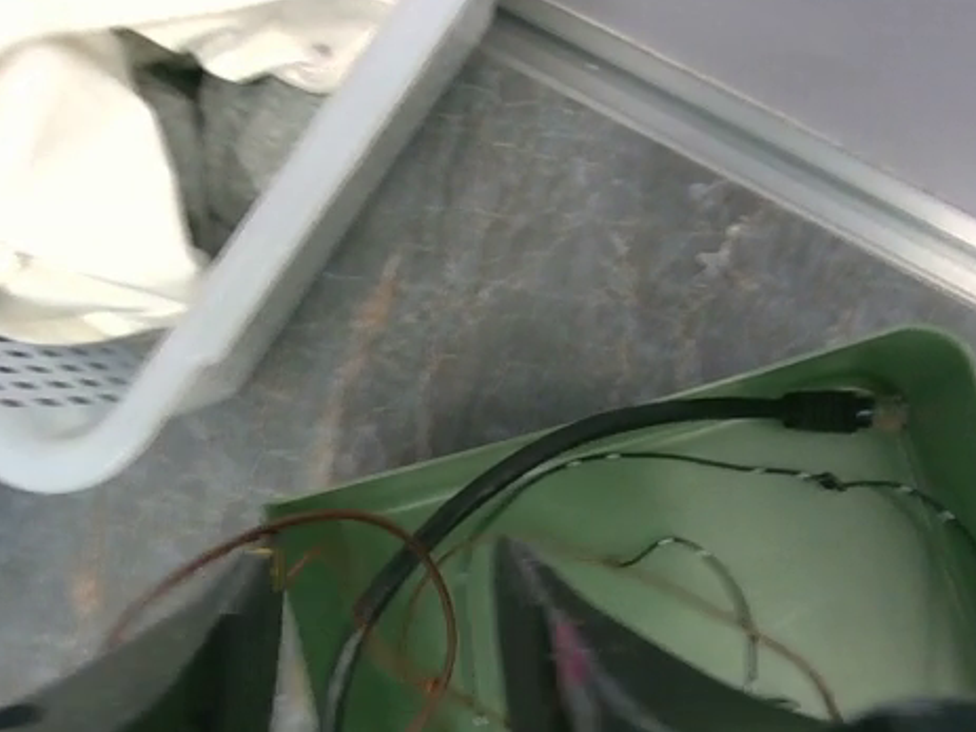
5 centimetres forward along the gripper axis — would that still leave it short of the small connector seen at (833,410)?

yes

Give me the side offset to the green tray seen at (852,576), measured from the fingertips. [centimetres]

right 14.5 centimetres

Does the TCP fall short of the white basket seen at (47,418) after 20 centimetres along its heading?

no

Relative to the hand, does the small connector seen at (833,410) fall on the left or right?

right

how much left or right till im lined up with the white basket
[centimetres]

left 10.3 centimetres

